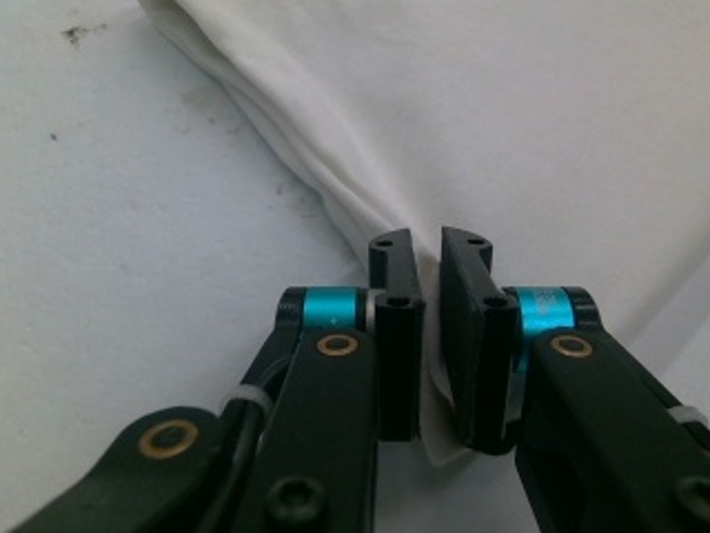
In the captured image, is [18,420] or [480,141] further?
[480,141]

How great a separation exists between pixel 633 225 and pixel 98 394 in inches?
5.26

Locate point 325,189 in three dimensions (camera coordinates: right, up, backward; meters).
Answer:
(-0.007, 0.018, -0.117)

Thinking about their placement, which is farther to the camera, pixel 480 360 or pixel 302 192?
pixel 302 192

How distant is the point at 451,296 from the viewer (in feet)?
0.295

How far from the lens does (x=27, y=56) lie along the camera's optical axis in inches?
6.04

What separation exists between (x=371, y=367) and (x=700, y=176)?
12.2 cm

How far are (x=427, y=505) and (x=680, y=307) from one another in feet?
0.250

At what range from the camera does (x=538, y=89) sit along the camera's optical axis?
146mm

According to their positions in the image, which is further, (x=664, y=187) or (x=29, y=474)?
(x=664, y=187)

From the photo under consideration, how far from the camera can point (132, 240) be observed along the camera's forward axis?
122mm

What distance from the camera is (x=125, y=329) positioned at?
0.364ft

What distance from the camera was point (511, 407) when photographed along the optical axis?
0.259 ft

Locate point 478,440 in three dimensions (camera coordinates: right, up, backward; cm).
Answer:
(2.1, -3.0, -8.1)

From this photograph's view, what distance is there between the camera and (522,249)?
118 millimetres

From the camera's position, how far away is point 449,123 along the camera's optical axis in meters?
0.138

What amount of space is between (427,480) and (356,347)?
41 millimetres

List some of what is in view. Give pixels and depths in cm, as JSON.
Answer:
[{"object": "cloth", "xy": [580, 134], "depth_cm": 13.7}]
